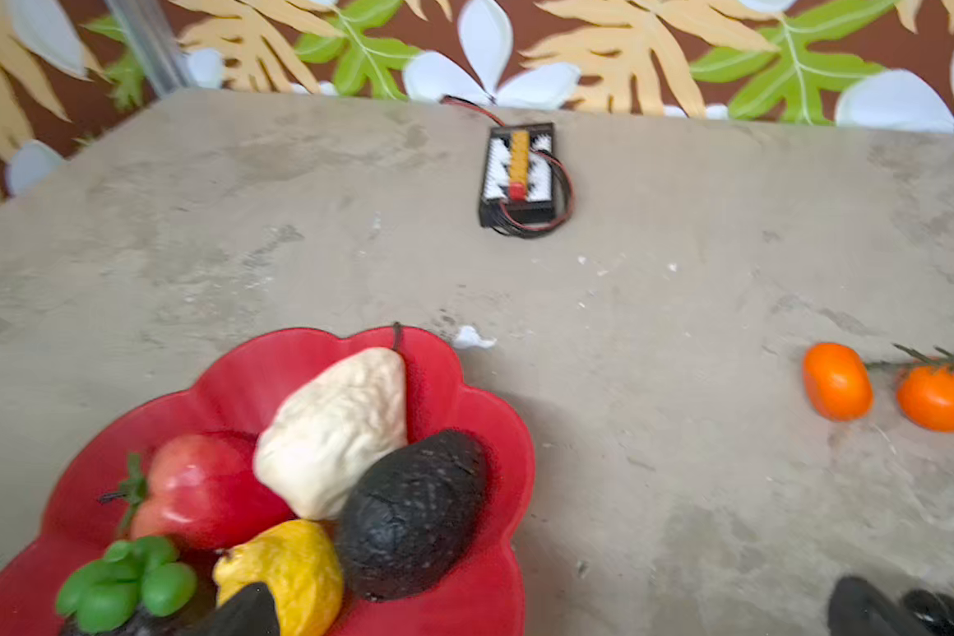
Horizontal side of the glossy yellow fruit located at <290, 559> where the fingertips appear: right
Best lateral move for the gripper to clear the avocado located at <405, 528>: right.
